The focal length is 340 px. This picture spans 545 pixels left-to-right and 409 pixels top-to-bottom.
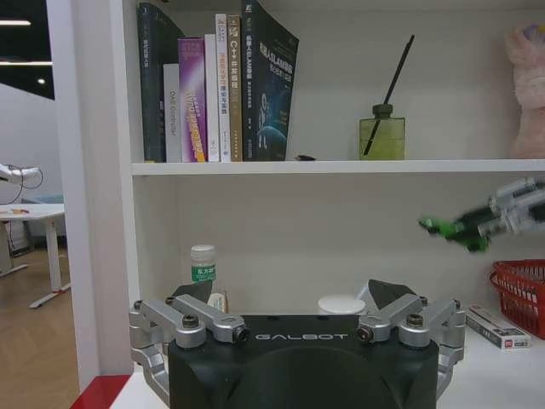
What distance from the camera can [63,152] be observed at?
0.657 m

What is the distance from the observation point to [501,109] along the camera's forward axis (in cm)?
74.4

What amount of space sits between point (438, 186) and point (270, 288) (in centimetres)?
45.1

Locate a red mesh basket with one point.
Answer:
(519,294)

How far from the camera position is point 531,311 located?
0.659 m

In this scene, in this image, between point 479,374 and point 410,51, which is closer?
point 479,374

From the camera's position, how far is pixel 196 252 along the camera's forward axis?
516mm

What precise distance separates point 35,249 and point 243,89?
5.227 m

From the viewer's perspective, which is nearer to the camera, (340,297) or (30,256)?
(340,297)

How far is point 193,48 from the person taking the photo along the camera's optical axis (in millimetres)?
548

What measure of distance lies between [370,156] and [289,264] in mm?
308

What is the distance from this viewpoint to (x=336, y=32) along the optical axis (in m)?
0.717

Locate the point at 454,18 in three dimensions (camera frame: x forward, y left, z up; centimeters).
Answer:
(71.6, -38.8, 41.2)

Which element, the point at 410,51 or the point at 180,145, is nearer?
the point at 180,145

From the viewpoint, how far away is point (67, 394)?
65.32 inches

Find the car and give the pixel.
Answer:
[458, 229]

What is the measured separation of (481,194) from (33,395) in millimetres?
2109

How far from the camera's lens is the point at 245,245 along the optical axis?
2.549ft

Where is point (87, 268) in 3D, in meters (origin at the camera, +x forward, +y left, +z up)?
(0.786, 0.439, -0.139)
